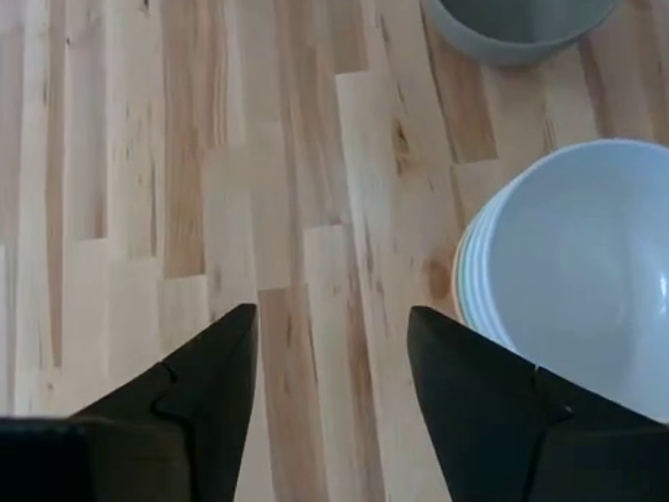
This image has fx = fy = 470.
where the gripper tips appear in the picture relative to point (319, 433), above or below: above
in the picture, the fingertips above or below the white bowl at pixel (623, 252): below
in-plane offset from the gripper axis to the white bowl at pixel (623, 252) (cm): right 20.5; down 5.4
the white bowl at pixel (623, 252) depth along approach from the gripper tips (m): 0.195
